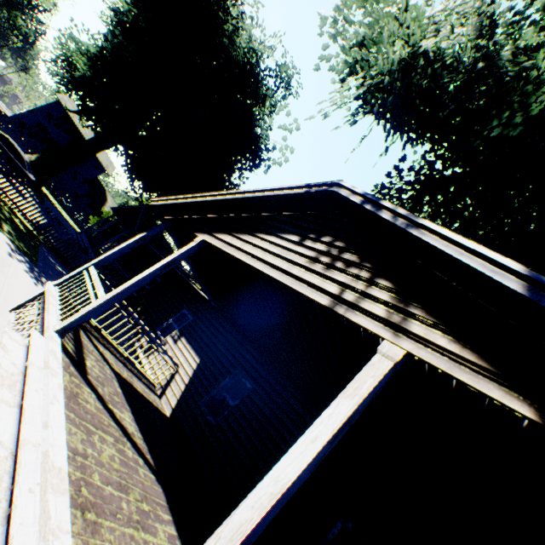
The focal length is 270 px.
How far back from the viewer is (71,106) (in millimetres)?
40312

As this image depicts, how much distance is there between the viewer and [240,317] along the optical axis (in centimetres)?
855

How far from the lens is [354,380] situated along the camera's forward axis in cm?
272

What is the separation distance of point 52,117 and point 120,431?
49.4 meters

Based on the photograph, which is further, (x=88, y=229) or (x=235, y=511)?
(x=88, y=229)

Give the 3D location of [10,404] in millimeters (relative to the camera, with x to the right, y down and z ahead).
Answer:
(-3307, 1662, 3441)

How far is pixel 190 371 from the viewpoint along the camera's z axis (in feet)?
32.9

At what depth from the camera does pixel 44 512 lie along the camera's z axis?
8.28ft

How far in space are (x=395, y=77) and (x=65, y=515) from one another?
28.5ft

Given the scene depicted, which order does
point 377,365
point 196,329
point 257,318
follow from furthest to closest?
point 196,329, point 257,318, point 377,365

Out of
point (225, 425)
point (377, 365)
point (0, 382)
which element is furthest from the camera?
point (225, 425)

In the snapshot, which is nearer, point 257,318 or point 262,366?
point 257,318

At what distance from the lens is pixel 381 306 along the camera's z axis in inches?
131

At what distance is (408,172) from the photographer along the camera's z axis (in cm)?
692

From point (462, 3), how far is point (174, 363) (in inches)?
507

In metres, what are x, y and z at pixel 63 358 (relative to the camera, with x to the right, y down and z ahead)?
(-3.85, 1.58, 5.02)

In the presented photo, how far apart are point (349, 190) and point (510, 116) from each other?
4.37m

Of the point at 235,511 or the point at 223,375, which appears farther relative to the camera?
the point at 223,375

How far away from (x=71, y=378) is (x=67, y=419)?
1.13 meters

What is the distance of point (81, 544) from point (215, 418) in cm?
1042

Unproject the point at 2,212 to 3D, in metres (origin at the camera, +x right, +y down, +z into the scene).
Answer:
(-11.49, -2.55, 11.58)

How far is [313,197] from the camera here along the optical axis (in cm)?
559

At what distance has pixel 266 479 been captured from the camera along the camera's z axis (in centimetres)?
229
